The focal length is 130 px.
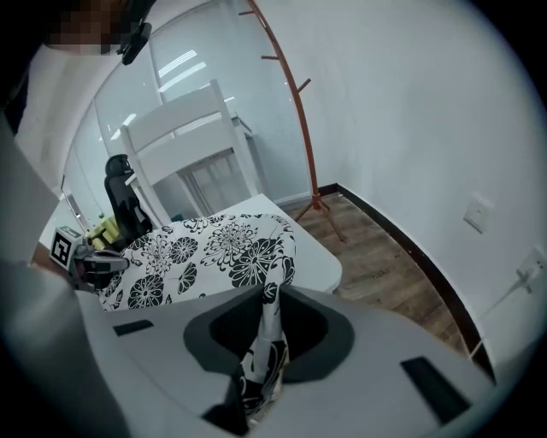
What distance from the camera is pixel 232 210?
410 millimetres

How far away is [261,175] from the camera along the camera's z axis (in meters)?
1.060

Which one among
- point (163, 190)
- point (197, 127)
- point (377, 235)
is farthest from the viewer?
point (163, 190)

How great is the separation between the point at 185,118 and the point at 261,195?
361 mm

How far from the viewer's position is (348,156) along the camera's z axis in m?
0.844

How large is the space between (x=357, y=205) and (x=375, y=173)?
333mm

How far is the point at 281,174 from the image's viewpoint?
1.153 m

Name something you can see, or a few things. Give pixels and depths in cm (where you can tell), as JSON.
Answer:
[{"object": "wall", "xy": [409, 111]}, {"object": "seat", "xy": [312, 256]}, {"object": "red coat stand", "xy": [302, 115], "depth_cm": 53.6}]

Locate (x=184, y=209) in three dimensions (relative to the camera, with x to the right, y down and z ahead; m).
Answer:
(-0.965, -0.110, 1.236)

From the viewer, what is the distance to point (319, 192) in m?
1.206

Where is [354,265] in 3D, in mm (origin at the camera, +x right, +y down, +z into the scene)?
(415, 238, 580)

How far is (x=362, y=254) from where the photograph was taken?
0.610 metres

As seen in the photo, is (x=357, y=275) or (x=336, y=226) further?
(x=336, y=226)

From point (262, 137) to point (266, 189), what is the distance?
0.450 meters

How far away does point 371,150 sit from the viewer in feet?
1.929

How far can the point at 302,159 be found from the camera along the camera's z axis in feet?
3.573

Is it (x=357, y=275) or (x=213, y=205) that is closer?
(x=357, y=275)

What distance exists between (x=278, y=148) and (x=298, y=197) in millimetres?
500
